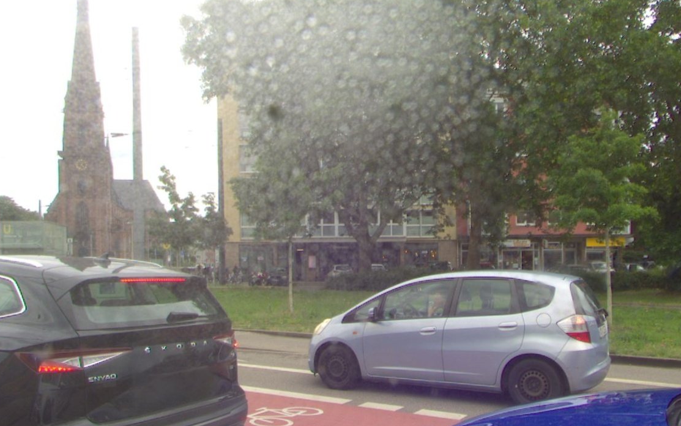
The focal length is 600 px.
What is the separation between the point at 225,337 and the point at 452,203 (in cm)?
4076

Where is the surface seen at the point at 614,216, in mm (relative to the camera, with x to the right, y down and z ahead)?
(6030, 97, 13246)

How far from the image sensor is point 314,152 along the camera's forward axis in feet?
119

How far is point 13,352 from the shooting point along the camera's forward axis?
11.1 ft

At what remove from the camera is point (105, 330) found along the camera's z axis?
11.2 feet

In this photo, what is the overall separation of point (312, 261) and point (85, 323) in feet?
156

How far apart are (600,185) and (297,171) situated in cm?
939

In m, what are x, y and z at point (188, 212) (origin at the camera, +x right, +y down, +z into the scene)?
(-7.18, -0.01, 28.46)

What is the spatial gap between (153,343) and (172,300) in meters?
0.87

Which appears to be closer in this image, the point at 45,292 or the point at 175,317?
the point at 45,292

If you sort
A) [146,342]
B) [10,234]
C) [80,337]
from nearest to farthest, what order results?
1. [80,337]
2. [146,342]
3. [10,234]

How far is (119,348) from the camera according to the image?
137 inches

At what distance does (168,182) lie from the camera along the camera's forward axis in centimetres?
2856

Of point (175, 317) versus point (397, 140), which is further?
point (397, 140)

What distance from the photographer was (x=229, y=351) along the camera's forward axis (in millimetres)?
4253

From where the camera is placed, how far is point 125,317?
3652 millimetres

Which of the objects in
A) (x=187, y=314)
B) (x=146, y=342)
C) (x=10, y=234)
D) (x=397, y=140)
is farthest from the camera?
(x=10, y=234)

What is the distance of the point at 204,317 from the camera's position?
4072mm

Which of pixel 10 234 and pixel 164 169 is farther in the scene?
pixel 10 234

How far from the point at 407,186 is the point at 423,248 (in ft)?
81.3

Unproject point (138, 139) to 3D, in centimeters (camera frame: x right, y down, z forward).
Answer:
(-771, -265, 2325)

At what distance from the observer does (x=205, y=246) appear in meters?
37.3

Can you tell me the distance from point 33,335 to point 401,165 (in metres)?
27.4
